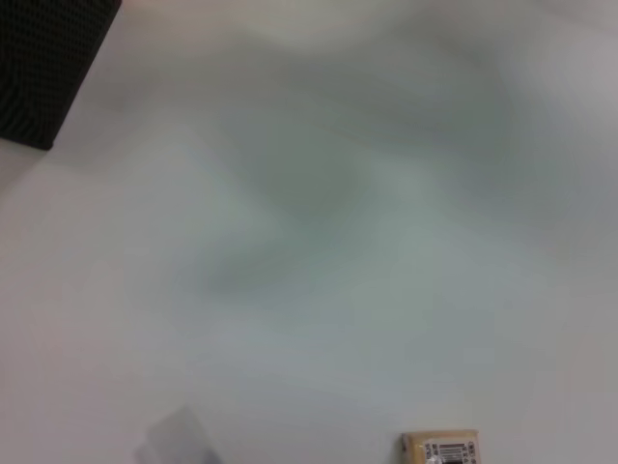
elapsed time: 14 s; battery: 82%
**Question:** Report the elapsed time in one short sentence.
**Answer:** The elapsed time is 14 s.

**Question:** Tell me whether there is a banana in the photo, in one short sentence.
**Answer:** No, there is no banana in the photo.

**Question:** Out of point 194,399 and point 446,174, which one is the farther away? Answer in a sentence.
**Answer:** Point 446,174 is deeper.

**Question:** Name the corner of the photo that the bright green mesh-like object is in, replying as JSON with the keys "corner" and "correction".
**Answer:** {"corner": "top left", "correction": "The mesh-like object is black, not bright green."}

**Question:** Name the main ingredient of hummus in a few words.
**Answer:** Chickpeas

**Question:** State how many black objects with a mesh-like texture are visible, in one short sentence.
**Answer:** There is one black object with a mesh-like texture.

**Question:** Depth estimate for the spot at pixel 439,449, please. Tell me briefly.
**Answer:** 18.8 cm from the camera.

**Question:** How far from point 327,158 is the spot at pixel 439,449? Tell me briefly.
**Answer:** Somewhere around 10.8 cm.

**Question:** Depth of the spot at pixel 43,68 from the viewer? Answer in a sentence.
**Answer:** The depth is 18.4 cm.

